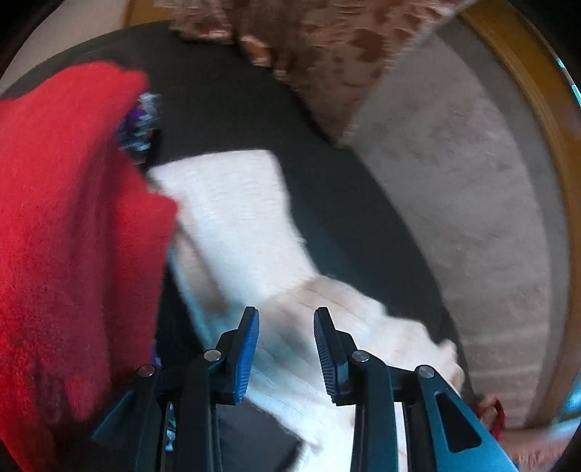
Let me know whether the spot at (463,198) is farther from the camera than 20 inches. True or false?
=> False
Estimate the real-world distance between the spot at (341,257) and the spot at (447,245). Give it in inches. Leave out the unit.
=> 10.6
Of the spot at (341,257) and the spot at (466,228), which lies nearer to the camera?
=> spot at (341,257)
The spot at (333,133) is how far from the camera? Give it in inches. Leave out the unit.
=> 12.9
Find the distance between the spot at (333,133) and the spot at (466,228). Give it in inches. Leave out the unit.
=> 11.5
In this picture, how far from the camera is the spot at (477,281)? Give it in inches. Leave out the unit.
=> 13.3
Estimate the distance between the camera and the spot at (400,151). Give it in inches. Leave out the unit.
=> 12.9
